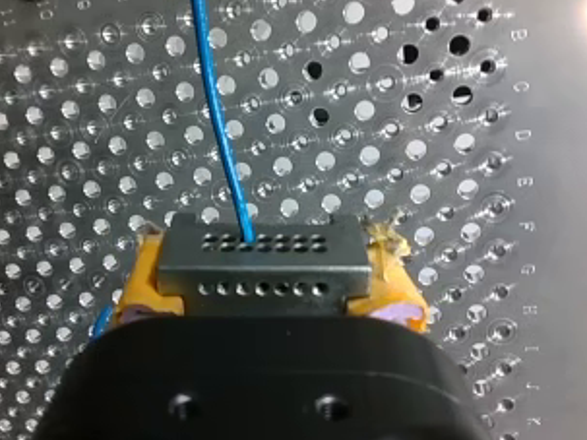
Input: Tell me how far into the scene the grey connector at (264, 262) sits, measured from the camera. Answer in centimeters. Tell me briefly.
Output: The grey connector at (264, 262) has a depth from the camera of 12 cm.
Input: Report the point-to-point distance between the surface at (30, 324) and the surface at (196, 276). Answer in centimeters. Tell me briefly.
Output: From the surface at (30, 324) to the surface at (196, 276) it is 27 cm.
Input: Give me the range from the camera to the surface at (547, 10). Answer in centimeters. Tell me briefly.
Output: From the viewpoint of this photo, the surface at (547, 10) is 25 cm away.
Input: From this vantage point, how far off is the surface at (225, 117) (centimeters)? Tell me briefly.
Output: Looking through the camera, the surface at (225, 117) is about 29 cm away.
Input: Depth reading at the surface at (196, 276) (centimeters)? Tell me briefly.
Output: The distance from the camera to the surface at (196, 276) is 12 cm.
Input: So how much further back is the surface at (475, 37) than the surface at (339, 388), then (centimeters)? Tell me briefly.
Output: The extra depth of the surface at (475, 37) over the surface at (339, 388) is 18 cm.
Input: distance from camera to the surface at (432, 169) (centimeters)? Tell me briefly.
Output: The estimated depth of the surface at (432, 169) from the camera is 28 cm.
